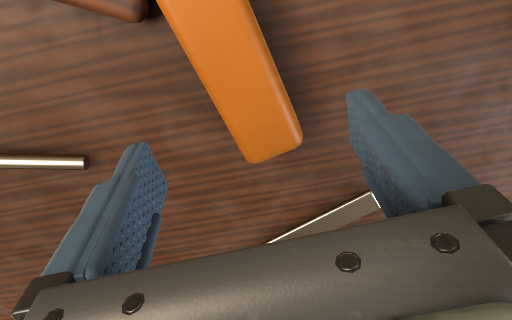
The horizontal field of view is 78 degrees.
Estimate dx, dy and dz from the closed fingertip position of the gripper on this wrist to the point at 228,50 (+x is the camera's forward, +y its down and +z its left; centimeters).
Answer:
(6.5, -6.7, 1.6)

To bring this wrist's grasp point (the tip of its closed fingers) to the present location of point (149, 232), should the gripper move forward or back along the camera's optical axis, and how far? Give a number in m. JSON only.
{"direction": "back", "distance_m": 0.023}

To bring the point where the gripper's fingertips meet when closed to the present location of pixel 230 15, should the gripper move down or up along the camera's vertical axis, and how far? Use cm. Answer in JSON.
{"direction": "up", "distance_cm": 8.6}

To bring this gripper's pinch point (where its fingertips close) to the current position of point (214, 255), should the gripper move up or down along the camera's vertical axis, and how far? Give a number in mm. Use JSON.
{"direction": "down", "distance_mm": 29}

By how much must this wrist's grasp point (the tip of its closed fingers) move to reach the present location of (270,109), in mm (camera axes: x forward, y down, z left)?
(91, -31, -14)

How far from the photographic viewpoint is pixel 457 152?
342 mm

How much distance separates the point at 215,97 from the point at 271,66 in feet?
0.156

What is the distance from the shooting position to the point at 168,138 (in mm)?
317

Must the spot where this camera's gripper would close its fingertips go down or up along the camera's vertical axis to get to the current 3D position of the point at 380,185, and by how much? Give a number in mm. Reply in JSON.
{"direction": "down", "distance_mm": 18}

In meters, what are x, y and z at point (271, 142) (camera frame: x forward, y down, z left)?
(0.261, -0.014, -0.013)

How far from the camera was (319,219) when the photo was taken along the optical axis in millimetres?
377

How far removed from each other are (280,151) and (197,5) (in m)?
0.127

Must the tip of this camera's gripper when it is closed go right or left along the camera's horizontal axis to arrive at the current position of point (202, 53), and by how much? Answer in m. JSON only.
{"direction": "left", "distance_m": 0.034}

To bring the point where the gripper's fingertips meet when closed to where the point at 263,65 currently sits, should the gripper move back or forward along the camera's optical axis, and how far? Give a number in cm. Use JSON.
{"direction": "forward", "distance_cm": 7.3}

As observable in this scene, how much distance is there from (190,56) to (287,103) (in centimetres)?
8.0

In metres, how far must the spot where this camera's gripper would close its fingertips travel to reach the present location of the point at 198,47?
0.100

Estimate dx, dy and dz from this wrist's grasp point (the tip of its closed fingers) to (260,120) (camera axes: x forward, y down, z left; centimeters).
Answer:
(9.6, -2.3, -0.6)

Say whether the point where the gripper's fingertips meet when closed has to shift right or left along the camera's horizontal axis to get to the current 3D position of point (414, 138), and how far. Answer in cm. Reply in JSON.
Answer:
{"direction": "right", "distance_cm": 5.4}

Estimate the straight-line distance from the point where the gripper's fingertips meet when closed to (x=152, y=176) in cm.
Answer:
4.9

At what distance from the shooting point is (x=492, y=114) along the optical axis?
0.319 metres
